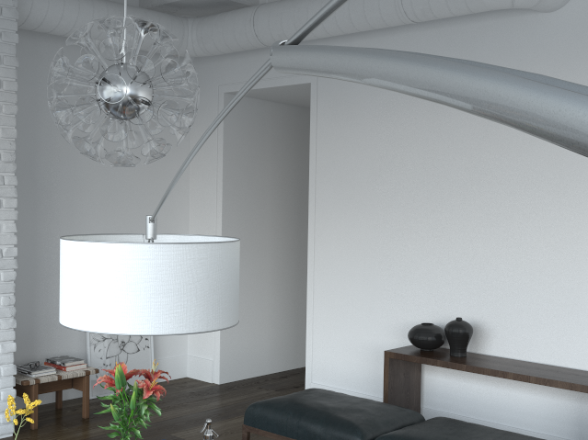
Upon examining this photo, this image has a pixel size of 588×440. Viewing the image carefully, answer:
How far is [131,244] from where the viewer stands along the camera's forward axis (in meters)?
1.74

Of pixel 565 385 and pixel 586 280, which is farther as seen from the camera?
pixel 586 280

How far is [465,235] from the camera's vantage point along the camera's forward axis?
17.3ft

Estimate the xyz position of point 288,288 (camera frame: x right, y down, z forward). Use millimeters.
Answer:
(-52, 628, 7434)

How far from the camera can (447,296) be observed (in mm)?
5366

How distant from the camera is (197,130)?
6.97 metres

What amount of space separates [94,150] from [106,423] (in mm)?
3237

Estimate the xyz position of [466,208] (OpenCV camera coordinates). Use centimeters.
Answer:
(109, -8, 527)

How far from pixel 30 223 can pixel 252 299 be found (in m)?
2.08

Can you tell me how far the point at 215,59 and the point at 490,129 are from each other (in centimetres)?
262

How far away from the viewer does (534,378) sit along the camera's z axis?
4.53 meters

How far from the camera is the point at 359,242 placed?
5.83 meters

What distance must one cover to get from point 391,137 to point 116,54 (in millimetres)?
3143

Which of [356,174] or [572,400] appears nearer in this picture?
[572,400]

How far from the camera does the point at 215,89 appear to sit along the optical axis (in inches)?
268

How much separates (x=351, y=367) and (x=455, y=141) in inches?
70.3

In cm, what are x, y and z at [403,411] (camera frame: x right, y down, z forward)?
(58, 101, 434)

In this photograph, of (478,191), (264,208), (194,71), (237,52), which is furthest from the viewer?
(264,208)

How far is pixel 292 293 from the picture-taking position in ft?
24.5

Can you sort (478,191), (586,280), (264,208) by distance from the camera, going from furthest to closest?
(264,208)
(478,191)
(586,280)

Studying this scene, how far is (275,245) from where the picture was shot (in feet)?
23.9

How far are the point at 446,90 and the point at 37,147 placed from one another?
584 centimetres

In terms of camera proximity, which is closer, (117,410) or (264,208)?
(117,410)
